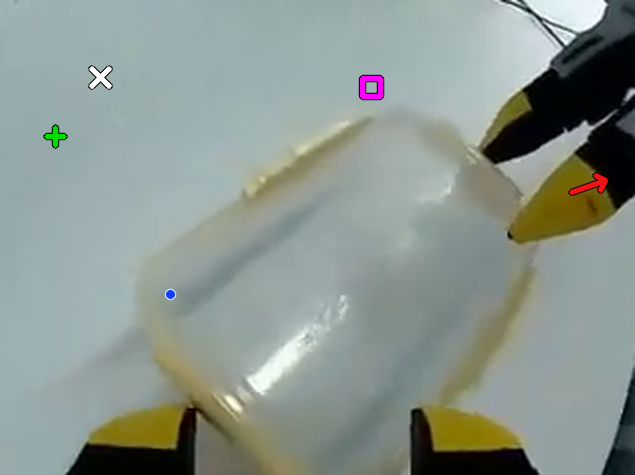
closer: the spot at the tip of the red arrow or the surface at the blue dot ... The spot at the tip of the red arrow
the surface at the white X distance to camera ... 244 mm
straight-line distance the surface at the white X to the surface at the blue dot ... 162 mm
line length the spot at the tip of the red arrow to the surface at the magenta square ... 220 mm
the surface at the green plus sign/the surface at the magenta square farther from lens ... The surface at the magenta square
